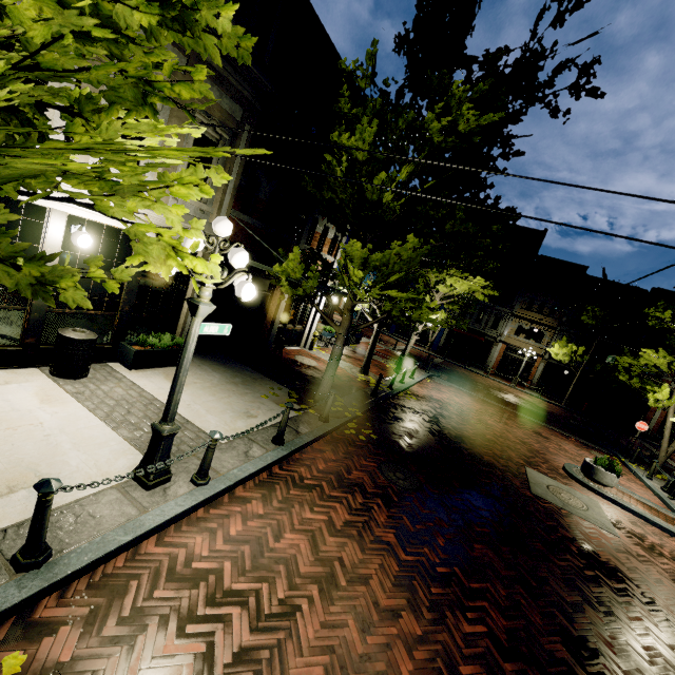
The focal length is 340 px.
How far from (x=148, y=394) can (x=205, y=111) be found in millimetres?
6267

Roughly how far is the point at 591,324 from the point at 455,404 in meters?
18.6

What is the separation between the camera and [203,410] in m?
7.02

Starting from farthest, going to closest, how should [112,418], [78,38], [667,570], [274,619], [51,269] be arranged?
[667,570] → [112,418] → [274,619] → [51,269] → [78,38]

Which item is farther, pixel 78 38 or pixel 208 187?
pixel 208 187

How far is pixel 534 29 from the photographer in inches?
249

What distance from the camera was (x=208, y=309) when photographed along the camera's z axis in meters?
4.30

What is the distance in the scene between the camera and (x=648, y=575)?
23.2 feet

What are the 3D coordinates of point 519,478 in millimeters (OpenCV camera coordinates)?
(5285, 4090, 9805)

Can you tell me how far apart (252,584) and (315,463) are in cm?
301

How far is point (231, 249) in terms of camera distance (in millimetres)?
3961

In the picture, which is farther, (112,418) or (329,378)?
(329,378)

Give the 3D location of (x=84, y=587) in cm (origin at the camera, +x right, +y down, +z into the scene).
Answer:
(-245, 243, 327)

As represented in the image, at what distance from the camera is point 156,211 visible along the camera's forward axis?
2.59 metres

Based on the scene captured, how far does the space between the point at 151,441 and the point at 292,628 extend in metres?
2.81

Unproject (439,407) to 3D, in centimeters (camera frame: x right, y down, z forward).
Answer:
(434, 299, 1439)

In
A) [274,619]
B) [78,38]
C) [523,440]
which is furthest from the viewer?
[523,440]

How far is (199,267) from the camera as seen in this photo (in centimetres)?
261

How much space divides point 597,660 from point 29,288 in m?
7.47

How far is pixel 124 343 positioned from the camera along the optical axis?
25.1 ft

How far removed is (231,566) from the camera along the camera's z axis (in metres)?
4.01

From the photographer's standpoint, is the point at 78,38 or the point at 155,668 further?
the point at 155,668

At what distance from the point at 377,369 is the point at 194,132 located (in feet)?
48.1
